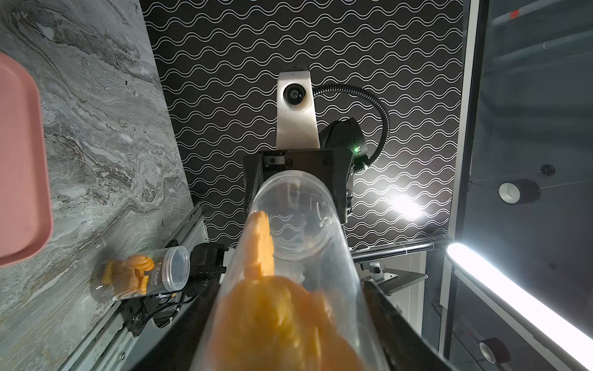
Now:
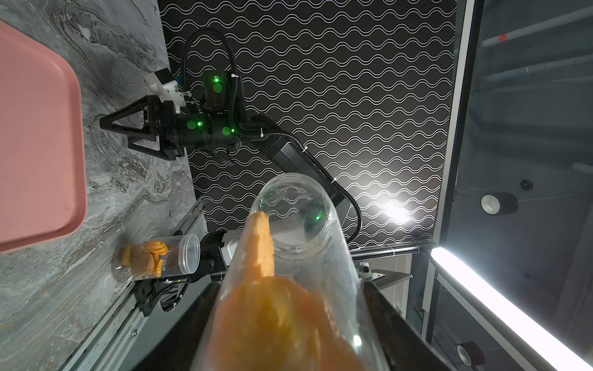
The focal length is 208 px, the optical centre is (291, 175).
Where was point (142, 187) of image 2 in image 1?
[127, 197]
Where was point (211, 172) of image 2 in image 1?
[208, 177]
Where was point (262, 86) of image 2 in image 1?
[255, 82]
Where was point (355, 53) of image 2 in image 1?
[352, 39]
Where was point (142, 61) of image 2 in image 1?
[123, 62]
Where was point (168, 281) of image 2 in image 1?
[161, 295]
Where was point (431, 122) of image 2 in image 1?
[441, 108]
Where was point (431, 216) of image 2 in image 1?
[445, 210]
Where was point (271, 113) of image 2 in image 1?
[266, 110]
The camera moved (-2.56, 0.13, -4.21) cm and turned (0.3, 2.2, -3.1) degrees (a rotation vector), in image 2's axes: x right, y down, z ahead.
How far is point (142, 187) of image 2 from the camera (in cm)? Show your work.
Match in image 1: (127, 197)
Lens distortion: small
With the camera's turn undone = (127, 197) rotated by (-0.3, -2.2, 3.1) degrees = (113, 189)
Parallax in x = 113 − 142 = -29 px
Pixels from centre = 113 − 291 = -178 px
Depth = (focal length × move right − pixels from centre × move ahead) / parallax = (208 × (-2.56) − (-178) × (-4.21)) / (-29) = (-532.48 − 749.38) / (-29) = -1281.86 / (-29) = 44.2 cm
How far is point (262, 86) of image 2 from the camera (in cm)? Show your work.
Match in image 1: (255, 82)
Lens distortion: small, but non-square pixels can throw off triangulation
Estimated depth ≈ 68.2 cm
